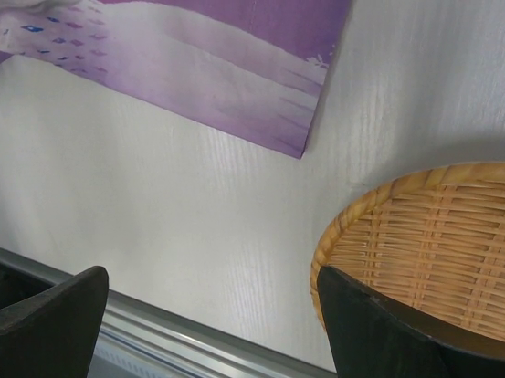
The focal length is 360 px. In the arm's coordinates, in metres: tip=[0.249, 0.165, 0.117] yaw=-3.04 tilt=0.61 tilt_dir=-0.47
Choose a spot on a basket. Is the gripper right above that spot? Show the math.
Basket: pixel (426, 239)
Going straight down, the gripper lands at: (296, 180)
Offset right in the picture ~ 0.078 m
Offset up in the picture ~ -0.010 m
Picture right, in the arm's axes = (cos(yaw), sin(yaw)) = (cos(-3.04), sin(-3.04)) = (-0.995, -0.101)
Picture up, in the arm's axes = (-sin(yaw), cos(yaw)) = (0.101, -0.995)
Move = offset right * picture right + offset up * picture up = 0.078 * (-0.995, -0.101) + (-0.010) * (0.101, -0.995) = (-0.079, 0.002) m
Target = tip + move = (0.249, 0.165) + (-0.079, 0.002) = (0.170, 0.167) m
Distance to move = sqrt((-0.079)**2 + 0.002**2) = 0.079 m
Lined up (within 0.02 m)? 0.079 >= 0.02, so no
